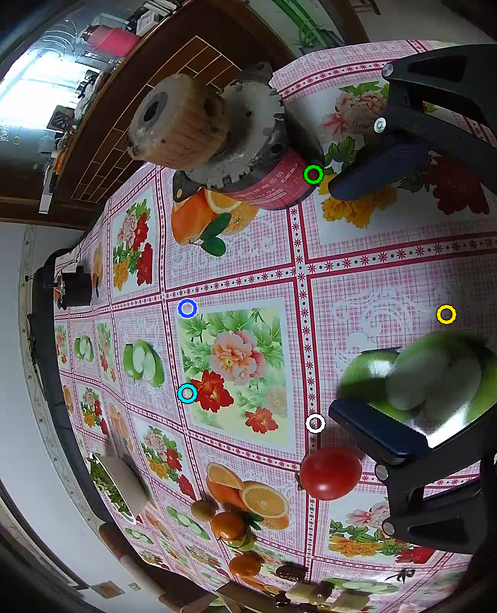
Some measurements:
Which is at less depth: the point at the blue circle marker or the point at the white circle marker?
The point at the white circle marker.
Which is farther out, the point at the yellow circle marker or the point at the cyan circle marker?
The point at the cyan circle marker.
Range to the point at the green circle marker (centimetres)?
10.8 cm.
